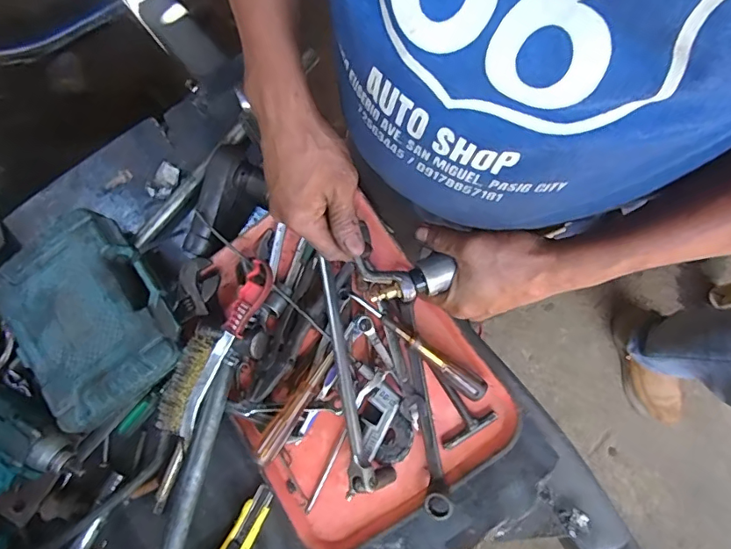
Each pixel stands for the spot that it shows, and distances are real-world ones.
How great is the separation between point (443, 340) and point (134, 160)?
20.27 inches

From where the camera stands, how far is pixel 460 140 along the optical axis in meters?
0.29

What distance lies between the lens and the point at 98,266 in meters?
0.60

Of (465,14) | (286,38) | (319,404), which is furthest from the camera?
(319,404)

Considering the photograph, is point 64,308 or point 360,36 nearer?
point 360,36

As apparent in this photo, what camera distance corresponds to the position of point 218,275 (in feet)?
2.12

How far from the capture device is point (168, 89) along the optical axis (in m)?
1.49

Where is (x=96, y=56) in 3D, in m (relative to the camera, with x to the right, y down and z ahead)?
(-0.748, -0.597, 1.377)

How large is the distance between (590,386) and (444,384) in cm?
80.6

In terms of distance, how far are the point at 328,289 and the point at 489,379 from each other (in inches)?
8.44

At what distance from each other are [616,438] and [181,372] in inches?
41.40

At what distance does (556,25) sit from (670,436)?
124.0 cm

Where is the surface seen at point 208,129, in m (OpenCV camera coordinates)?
(-0.230, -0.208, 0.722)

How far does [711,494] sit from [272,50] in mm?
1359

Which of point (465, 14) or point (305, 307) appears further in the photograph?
point (305, 307)

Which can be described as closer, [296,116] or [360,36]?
[360,36]

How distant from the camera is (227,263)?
2.168 feet

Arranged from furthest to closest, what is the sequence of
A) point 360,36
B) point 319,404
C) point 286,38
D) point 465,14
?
point 319,404, point 286,38, point 360,36, point 465,14

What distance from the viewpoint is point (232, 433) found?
60.2cm

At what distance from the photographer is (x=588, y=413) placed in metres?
1.20

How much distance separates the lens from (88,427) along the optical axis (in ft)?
1.91

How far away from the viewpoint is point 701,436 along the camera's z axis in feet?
3.85

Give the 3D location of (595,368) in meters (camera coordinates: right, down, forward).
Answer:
(0.568, 0.237, 1.227)
